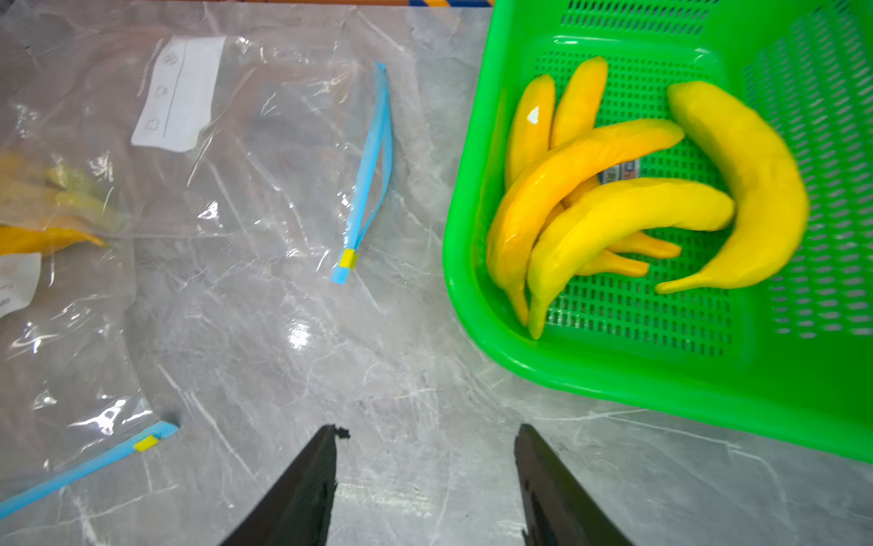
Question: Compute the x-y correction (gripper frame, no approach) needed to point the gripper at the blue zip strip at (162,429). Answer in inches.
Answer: Shift 8.3 inches to the left and 5.0 inches down.

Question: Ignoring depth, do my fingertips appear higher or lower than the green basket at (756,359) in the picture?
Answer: In the picture, the fingertips appear lower than the green basket at (756,359).

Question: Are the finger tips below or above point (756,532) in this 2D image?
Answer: In the 2D image, the finger tips are above point (756,532).

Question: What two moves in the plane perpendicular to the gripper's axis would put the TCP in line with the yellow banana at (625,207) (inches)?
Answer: To center the yellow banana at (625,207) on the tool axis, the gripper moves 5.0 inches to the right and 1.2 inches up.

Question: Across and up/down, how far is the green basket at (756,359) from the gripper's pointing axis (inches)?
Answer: The in-plane displacement from the gripper axis to the green basket at (756,359) amounts to 9.3 inches to the right and 2.6 inches down.

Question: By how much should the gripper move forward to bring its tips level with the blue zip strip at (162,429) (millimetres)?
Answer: 98 millimetres more.

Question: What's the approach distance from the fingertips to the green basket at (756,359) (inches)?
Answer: 4.3 inches forward.

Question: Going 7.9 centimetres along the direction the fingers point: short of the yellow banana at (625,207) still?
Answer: Yes

